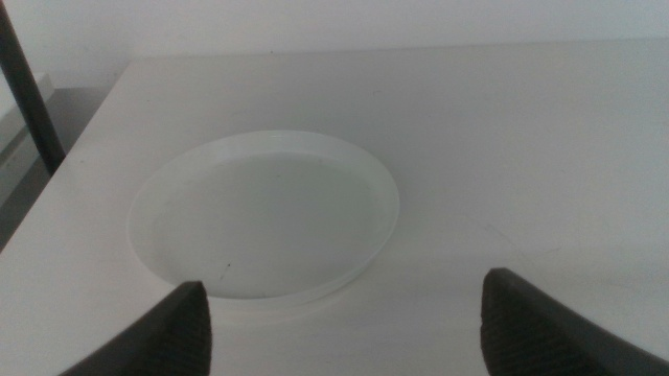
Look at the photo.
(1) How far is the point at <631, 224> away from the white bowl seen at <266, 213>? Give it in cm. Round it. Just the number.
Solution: 26
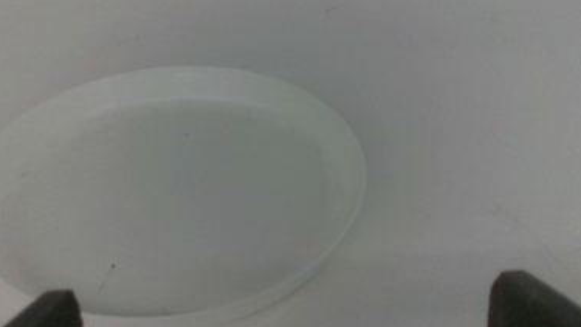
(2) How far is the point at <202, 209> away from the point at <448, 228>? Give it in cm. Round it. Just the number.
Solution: 12
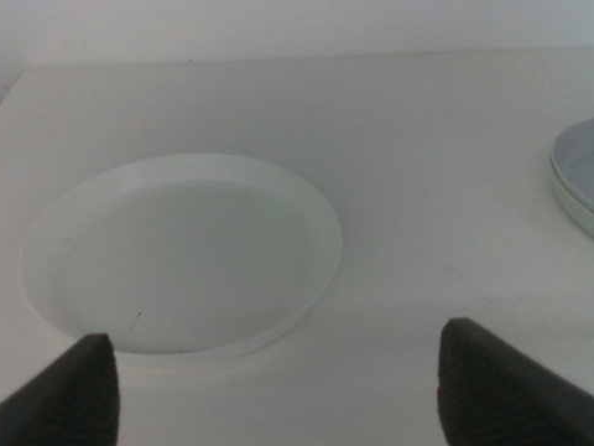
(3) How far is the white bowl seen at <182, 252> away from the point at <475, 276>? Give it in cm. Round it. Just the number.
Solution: 18
